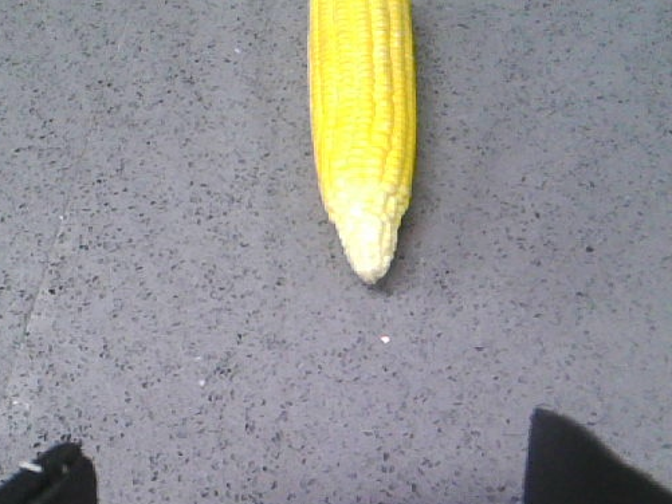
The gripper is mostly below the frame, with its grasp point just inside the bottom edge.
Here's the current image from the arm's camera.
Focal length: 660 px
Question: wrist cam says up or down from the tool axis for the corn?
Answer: Up.

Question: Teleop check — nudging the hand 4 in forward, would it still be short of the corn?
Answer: Yes.

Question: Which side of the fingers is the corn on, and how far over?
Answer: 0.8 in right.

